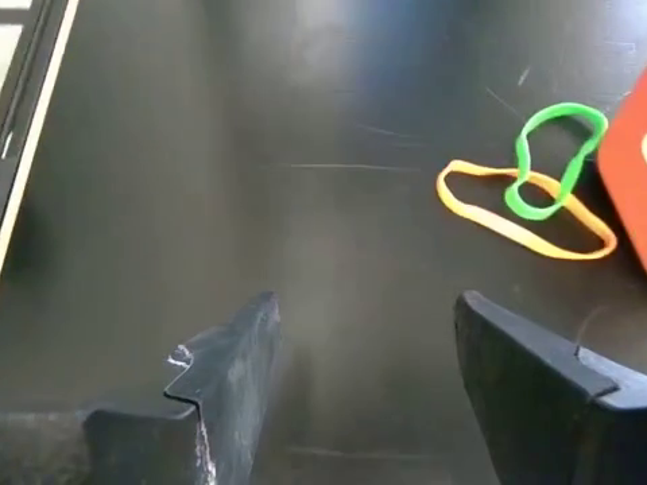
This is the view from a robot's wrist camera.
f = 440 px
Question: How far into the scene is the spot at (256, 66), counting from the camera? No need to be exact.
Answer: Approximately 23 cm.

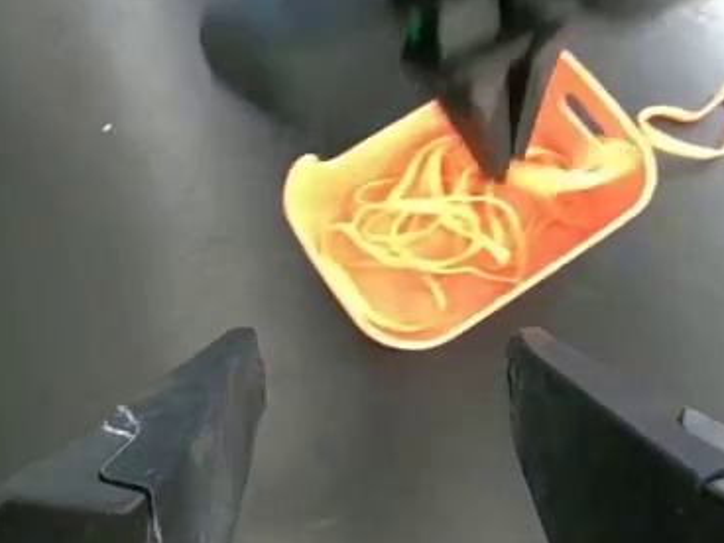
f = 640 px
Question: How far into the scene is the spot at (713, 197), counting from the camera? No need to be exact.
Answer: Approximately 35 cm.

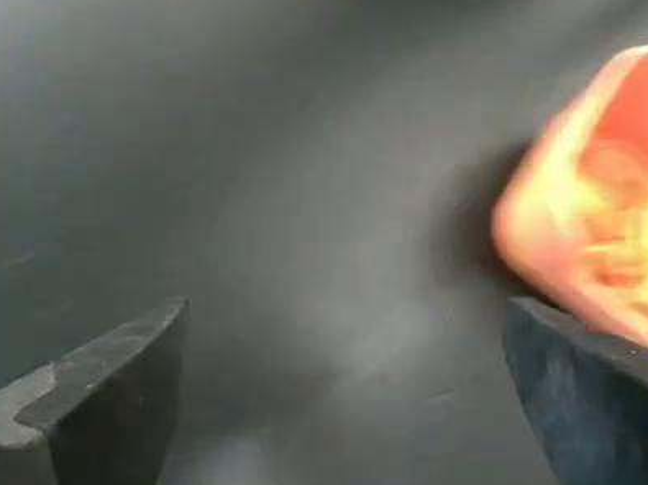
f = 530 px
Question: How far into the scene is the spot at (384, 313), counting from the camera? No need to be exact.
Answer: Approximately 23 cm.

